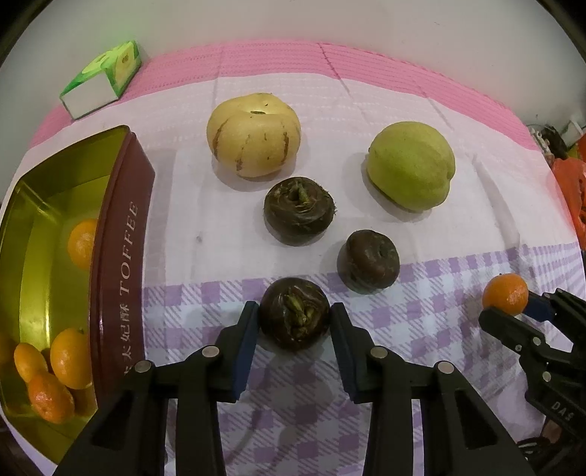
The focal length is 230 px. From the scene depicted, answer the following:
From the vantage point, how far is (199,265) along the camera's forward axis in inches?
5.13

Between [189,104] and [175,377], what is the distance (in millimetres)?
240

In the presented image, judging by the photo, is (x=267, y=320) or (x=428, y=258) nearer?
(x=267, y=320)

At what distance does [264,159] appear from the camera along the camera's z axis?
0.425ft

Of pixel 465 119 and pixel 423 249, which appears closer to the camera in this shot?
pixel 423 249

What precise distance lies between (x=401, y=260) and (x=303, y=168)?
0.315ft

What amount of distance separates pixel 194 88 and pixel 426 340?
12.79 inches

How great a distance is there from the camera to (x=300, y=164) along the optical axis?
16.9 cm

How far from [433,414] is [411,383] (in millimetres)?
15

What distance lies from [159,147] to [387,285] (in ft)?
0.674

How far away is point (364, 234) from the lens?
120mm

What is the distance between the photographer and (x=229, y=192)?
0.152 metres

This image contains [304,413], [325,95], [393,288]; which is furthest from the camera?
[325,95]

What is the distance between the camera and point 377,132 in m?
0.197

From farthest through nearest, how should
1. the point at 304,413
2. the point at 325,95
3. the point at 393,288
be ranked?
the point at 325,95
the point at 393,288
the point at 304,413

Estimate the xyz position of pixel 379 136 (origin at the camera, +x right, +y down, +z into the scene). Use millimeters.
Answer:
(61, -72, 143)

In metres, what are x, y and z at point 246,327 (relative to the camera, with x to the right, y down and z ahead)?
(-0.020, 0.038, 0.091)

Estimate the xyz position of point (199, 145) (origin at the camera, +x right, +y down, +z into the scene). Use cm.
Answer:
(-7.7, -7.7, 16.9)

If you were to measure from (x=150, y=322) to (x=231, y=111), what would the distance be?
5.38 inches

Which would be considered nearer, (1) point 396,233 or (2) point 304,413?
(2) point 304,413

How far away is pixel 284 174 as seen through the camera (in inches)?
6.39

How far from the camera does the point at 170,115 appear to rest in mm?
187

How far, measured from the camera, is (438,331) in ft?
0.413
